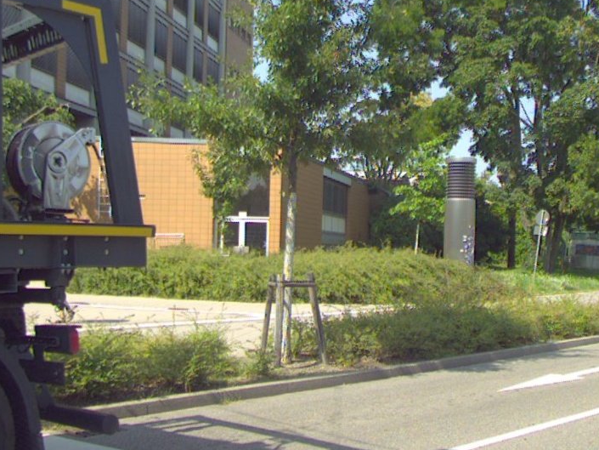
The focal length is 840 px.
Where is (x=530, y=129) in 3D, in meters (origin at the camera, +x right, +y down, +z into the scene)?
(10.55, -4.17, 39.09)

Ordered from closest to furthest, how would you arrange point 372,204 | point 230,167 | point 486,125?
point 230,167, point 486,125, point 372,204

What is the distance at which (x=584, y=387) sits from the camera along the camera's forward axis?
10.1 m

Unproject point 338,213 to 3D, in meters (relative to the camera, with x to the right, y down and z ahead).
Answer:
(1.85, -0.49, 40.59)

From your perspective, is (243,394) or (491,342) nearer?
(243,394)

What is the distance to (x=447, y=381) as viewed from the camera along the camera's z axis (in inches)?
413

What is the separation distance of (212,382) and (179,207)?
21975mm

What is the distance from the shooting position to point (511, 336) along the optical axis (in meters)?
14.3

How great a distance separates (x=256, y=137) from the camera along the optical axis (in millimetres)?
11363

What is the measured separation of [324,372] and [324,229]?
90.5 ft

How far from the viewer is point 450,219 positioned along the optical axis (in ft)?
86.7

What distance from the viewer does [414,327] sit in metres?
12.3

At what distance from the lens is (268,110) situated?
10.3 meters

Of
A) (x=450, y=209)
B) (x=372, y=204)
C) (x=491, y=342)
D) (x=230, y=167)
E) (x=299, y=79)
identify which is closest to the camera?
(x=299, y=79)

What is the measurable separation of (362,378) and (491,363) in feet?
8.45

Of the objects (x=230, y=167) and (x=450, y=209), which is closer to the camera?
(x=230, y=167)

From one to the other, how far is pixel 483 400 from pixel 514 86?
111 feet

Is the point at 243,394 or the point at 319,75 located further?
the point at 319,75

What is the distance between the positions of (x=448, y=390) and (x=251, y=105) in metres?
4.13

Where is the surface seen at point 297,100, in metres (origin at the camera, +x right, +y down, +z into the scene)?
(-0.02, -1.46, 10.41)

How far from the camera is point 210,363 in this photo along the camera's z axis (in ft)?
29.5

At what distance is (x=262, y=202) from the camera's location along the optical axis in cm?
3716

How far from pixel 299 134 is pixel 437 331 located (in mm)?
3835
